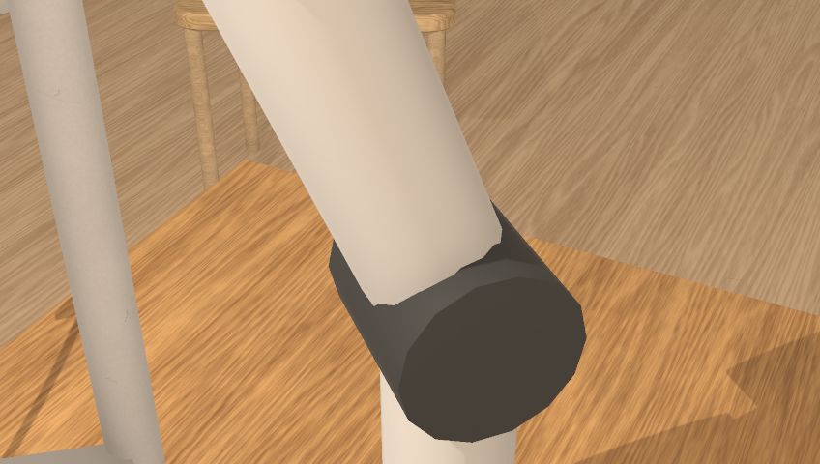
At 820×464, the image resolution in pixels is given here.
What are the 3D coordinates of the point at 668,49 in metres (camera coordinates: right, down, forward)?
(0.628, -0.442, 2.663)

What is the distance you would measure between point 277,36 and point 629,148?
6.510 ft

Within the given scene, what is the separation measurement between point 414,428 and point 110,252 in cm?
22.2

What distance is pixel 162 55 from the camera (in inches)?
104.35

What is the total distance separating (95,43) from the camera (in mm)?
2710

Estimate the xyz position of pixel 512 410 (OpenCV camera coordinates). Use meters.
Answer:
(0.042, 0.072, 0.442)

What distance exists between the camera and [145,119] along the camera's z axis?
2.376 metres

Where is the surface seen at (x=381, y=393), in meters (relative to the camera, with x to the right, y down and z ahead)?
(-0.013, 0.071, 0.484)

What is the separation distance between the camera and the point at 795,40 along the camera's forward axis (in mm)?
2707

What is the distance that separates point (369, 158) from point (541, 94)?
213.8 cm

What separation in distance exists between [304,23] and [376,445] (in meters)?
0.375

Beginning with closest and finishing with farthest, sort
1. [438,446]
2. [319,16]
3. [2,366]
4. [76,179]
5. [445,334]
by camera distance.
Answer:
[76,179] < [319,16] < [445,334] < [438,446] < [2,366]

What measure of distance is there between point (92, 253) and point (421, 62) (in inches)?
5.71

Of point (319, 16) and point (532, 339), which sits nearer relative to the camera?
point (319, 16)

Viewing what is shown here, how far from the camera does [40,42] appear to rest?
0.236 m

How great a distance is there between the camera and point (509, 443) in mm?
481

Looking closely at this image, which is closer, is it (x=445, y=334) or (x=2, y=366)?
(x=445, y=334)

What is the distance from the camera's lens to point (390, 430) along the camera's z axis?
479 millimetres

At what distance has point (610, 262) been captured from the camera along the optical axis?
2.674 ft

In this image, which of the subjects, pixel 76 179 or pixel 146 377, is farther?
pixel 146 377

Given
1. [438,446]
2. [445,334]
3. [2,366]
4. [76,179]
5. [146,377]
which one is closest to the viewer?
[76,179]

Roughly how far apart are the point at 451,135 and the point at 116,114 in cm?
212.2

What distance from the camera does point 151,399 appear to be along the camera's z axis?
302 mm
